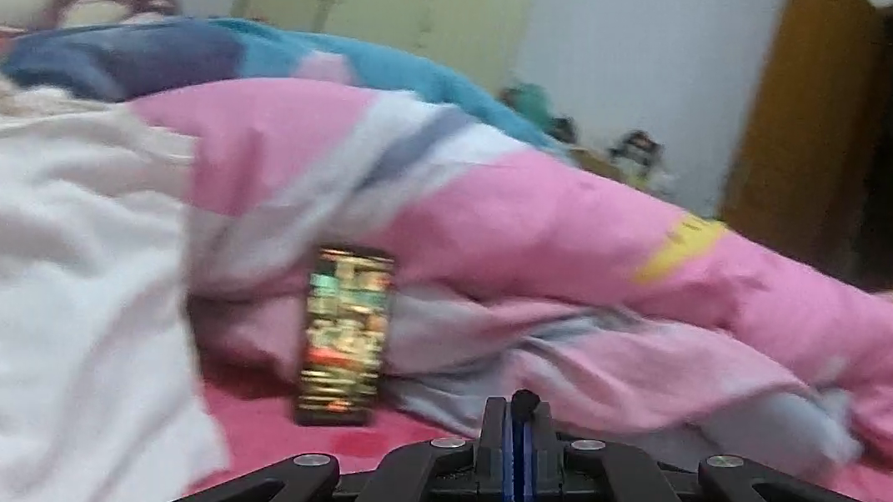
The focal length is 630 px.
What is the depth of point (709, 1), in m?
2.450
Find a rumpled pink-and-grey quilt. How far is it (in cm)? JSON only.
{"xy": [599, 238], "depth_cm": 59.9}
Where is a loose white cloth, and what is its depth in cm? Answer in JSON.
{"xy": [41, 288], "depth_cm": 27.9}
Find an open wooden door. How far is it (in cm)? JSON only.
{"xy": [808, 79], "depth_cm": 226.2}
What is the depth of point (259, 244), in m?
0.467
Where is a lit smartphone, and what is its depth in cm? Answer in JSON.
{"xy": [345, 338], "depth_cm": 50.5}
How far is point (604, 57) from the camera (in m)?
2.490
